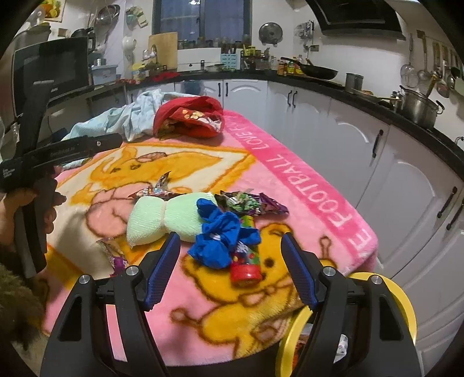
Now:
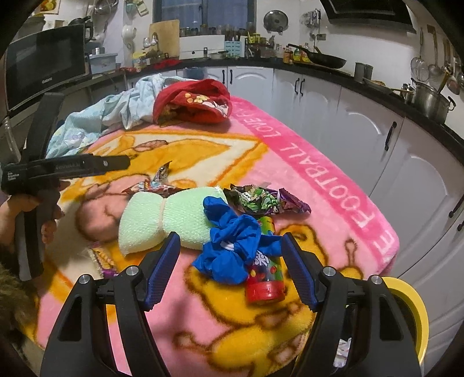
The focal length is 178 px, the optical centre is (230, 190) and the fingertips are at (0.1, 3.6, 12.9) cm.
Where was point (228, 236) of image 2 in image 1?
[215, 228]
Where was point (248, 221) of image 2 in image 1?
[231, 217]
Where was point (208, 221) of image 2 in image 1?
[200, 218]
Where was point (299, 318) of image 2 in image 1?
[275, 299]
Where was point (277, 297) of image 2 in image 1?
[255, 279]
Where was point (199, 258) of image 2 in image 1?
[193, 247]
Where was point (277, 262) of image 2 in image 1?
[255, 250]
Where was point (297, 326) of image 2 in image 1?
[274, 306]
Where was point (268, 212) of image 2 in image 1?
[250, 213]
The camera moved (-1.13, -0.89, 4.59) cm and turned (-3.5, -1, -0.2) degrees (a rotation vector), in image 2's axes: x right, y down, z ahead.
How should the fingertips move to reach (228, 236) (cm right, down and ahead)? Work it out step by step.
Match in image 1: (215, 228)
Lens distortion: small
Corrected for the turn = (215, 228) rotated by (3.5, 1, 0.2) degrees = (218, 217)
Parallax in y = 217 - 236 = -19 px
Pixels from centre = 217 - 190 = 27 px
Depth = (focal length * move down - pixels from centre * move ahead) / parallax = (178 * (-0.89) - 27 * 4.59) / (-19) = (-158.42 - 123.93) / (-19) = -282.35 / (-19) = 14.9 cm
Right of the camera = (x - centre x) * depth / focal length = (228 - 230) * 14.9 / 178 = -0.2 cm
Down from the camera = (y - centre y) * depth / focal length = (236 - 190) * 14.9 / 178 = 3.9 cm
Offset = (right, down, depth) - fingertips = (-0.2, 3.9, 14.9) - (0.1, 3.6, 12.9) = (-0.3, 0.3, 2.0) cm
Would closing now pinch that exact spot? no
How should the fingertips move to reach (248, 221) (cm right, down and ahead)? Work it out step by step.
Match in image 1: (231, 217)
Lens distortion: small
Corrected for the turn = (231, 217) rotated by (3.5, 1, 0.2) degrees = (234, 206)
Parallax in y = 206 - 221 = -15 px
Pixels from centre = 206 - 190 = 16 px
Depth = (focal length * move down - pixels from centre * move ahead) / parallax = (178 * (-0.89) - 16 * 4.59) / (-15) = (-158.42 - 73.44) / (-15) = -231.86 / (-15) = 15.5 cm
Right of the camera = (x - centre x) * depth / focal length = (248 - 230) * 15.5 / 178 = 1.6 cm
Down from the camera = (y - centre y) * depth / focal length = (221 - 190) * 15.5 / 178 = 2.7 cm
Offset = (right, down, depth) - fingertips = (1.6, 2.7, 15.5) - (0.1, 3.6, 12.9) = (1.5, -0.9, 2.6) cm
Would closing now pinch that exact spot? no
